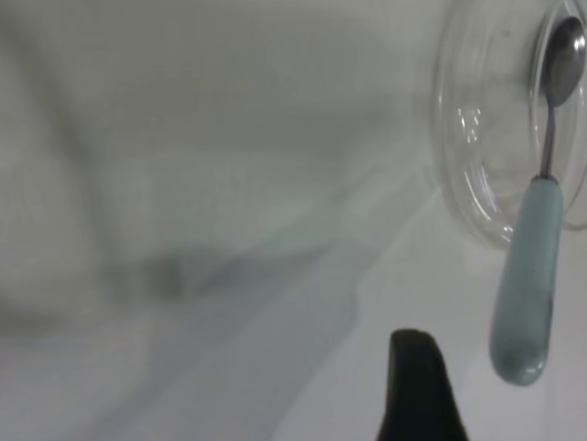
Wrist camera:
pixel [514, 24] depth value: 8.5 inches
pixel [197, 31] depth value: 5.3 inches
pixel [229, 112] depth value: 5.6 inches
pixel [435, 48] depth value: 7.4 inches
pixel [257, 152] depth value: 5.9 inches
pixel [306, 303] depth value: 6.5 inches
